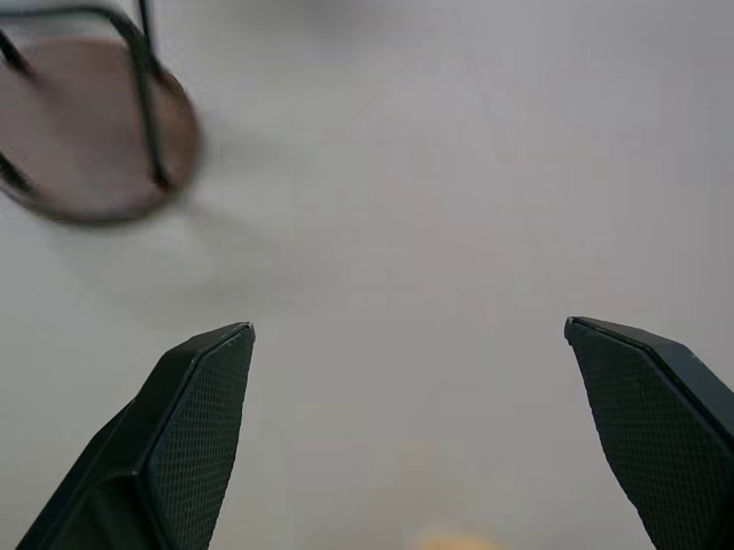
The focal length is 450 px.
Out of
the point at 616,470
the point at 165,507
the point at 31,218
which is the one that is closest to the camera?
the point at 165,507

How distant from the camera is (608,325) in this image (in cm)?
9.1

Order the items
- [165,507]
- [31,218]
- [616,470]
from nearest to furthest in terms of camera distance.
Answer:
[165,507] → [616,470] → [31,218]

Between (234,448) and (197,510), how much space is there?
0.019 m

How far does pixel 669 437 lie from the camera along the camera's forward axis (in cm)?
6.8

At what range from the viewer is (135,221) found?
229 mm

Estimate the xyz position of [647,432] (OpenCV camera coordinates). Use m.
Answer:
(0.046, 0.026, 0.073)

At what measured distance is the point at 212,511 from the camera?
0.248 feet

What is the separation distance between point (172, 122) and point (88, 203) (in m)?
0.060

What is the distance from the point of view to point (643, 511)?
75 mm

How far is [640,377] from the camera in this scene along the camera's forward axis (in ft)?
0.247

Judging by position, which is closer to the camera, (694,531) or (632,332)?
(694,531)

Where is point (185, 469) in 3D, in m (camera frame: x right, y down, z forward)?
(-0.026, 0.028, 0.066)

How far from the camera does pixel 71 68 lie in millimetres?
233

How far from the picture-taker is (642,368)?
75mm

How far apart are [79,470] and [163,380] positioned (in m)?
0.016

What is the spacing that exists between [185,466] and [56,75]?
0.247m

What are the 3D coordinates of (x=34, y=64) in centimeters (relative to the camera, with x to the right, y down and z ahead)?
(-16.6, -10.7, 22.8)

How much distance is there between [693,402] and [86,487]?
0.082 m

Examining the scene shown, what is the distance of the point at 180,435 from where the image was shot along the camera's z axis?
0.213ft

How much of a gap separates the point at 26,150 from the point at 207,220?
0.090m

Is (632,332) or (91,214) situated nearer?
(632,332)

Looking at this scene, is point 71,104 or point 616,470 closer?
point 616,470
